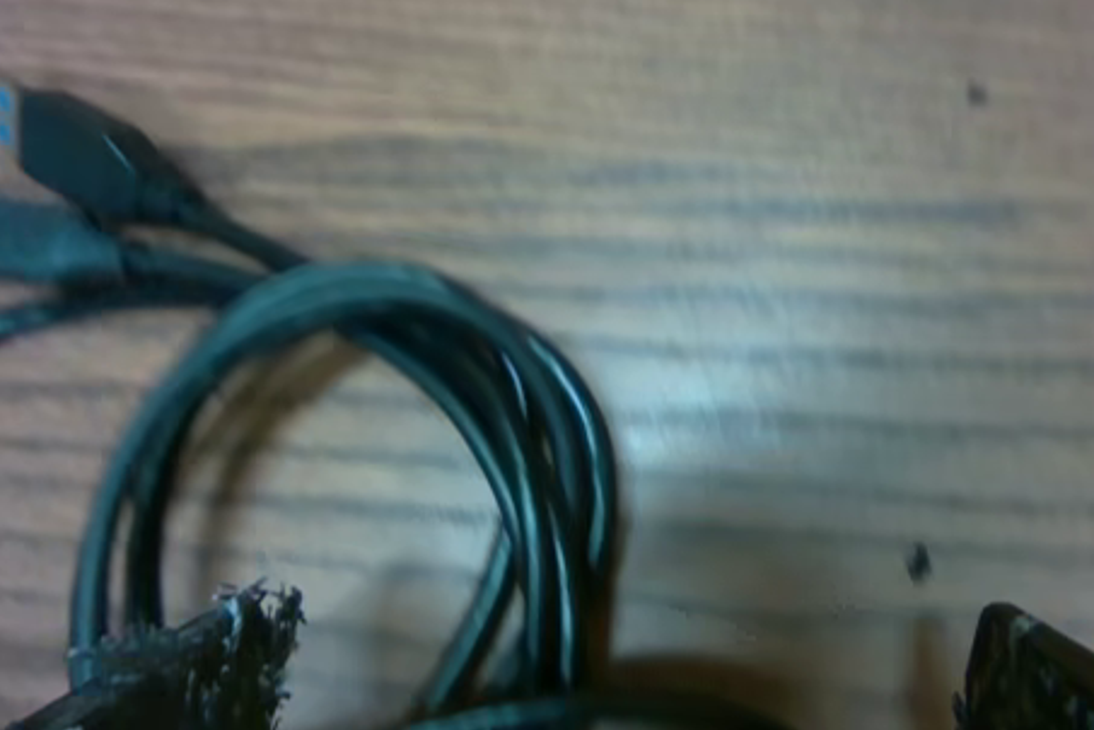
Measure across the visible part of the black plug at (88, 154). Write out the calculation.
Physical size ≈ 1.8 cm
Opposite edges: (63, 195), (113, 116)
Apparent size = √((113 - 63)² + (195 - 116)²) = 93 px
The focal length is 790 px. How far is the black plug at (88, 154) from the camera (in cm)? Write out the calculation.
Depth = focal length × physical size / apparent size = 790 × 1.8 / 93 = 15.3 cm
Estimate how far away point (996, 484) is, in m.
0.122
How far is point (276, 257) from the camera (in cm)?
13.8
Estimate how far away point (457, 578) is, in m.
0.125
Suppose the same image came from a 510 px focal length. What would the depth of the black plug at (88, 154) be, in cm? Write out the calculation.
Depth = focal length × physical size / apparent size = 510 × 1.8 / 93 = 9.9 cm
